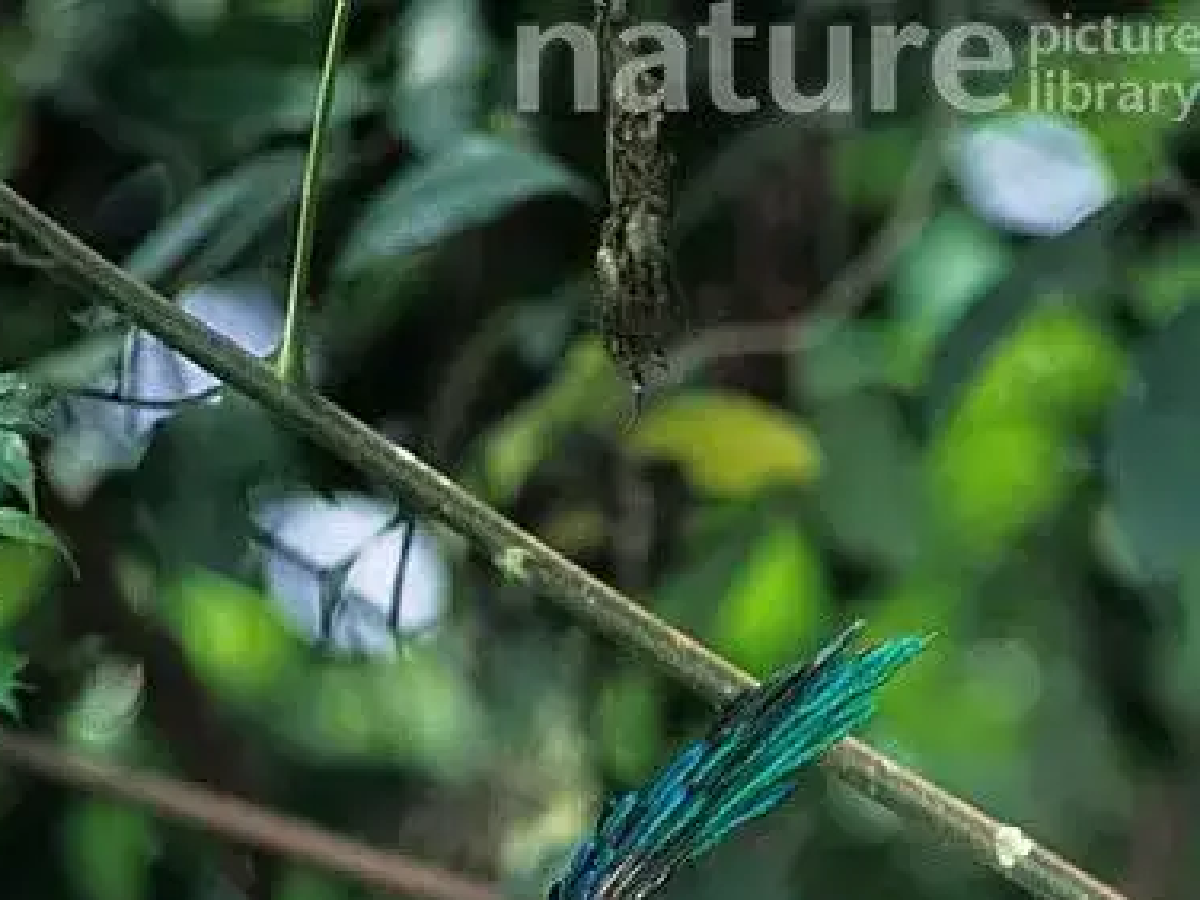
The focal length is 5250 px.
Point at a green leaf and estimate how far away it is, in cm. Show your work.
Pixel: (454, 199)
Edge pixels: (339, 256), (553, 157)
Size in the image = sqrt((553 - 339)^2 + (256 - 157)^2) = 236 px
Actual size ≈ 11.0 cm
Distance = focal length * actual size / size in the image = 5250 * 11.0 / 236 = 244.7 cm
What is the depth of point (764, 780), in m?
1.98
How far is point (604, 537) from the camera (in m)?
3.08
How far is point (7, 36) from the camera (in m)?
2.76
